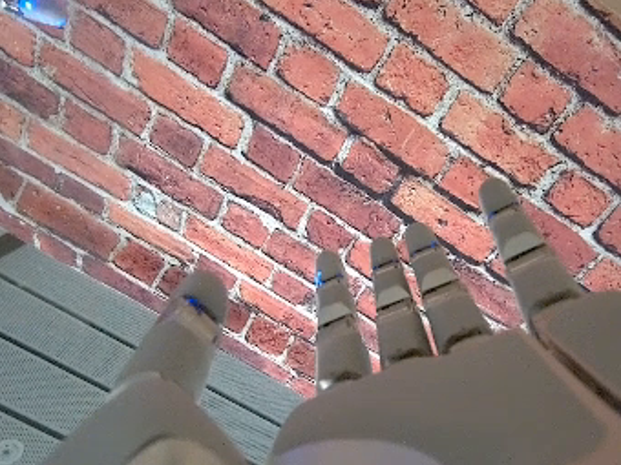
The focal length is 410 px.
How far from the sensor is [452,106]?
57.6 cm

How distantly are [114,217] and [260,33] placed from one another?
440mm

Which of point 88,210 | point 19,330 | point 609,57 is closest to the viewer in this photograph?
point 609,57

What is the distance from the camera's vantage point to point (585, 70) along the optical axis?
1.695 ft

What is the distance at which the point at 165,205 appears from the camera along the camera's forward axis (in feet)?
2.53

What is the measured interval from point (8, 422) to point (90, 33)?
1180 millimetres

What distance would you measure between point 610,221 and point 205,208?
66.8 centimetres

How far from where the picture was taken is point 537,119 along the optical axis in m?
0.55

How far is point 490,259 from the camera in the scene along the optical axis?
0.66m

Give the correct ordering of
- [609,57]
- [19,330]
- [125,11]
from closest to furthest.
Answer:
[609,57]
[125,11]
[19,330]

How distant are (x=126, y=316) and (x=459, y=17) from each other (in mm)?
1688

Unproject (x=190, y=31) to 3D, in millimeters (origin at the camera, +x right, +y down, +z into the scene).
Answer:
(-167, -262, 627)

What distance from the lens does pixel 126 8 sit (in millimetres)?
637

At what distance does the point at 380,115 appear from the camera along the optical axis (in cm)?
60.7

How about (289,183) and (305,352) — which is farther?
(305,352)

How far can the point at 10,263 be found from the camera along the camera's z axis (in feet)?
5.72

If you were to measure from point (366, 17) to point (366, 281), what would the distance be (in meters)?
0.39

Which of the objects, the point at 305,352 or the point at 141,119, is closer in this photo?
the point at 141,119

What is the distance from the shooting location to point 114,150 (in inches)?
29.44

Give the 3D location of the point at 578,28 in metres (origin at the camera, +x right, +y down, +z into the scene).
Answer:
(0.341, -0.237, 0.501)

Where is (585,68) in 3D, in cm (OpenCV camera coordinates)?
(36.3, -19.8, 51.6)

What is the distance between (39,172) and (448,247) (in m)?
0.75
